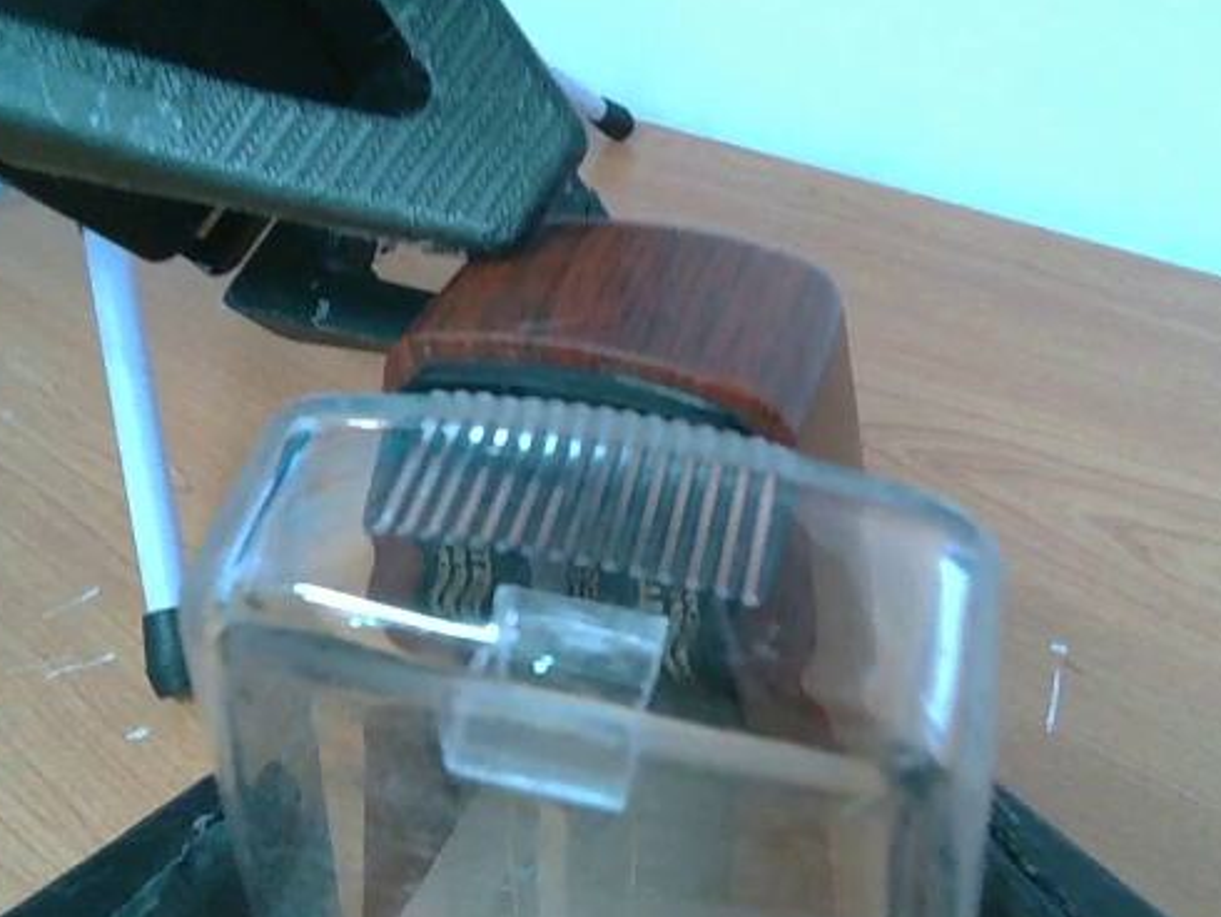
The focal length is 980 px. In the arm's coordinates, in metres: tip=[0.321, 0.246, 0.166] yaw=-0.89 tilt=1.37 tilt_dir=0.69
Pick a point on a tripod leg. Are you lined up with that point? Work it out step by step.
Tripod leg: at (128, 417)
Going straight down, the gripper lands at: (614, 793)
Gap right in the picture ≈ -0.152 m
Gap up in the picture ≈ 0.185 m
Picture right, in the arm's axes = (cos(yaw), sin(yaw)) = (cos(-0.89), sin(-0.89)) = (0.629, -0.777)
Picture up, in the arm's axes = (-sin(yaw), cos(yaw)) = (0.777, 0.629)
Move = gap right × picture right + gap up × picture up = -0.152 × (0.629, -0.777) + 0.185 × (0.777, 0.629) = (0.048, 0.234) m
New position = tip + move = (0.321, 0.246) + (0.048, 0.234) = (0.369, 0.480) m
Length of the move = √(0.048² + 0.234²) = 0.239 m
Lined up (within 0.02 m)? 0.239 ≥ 0.02, so no
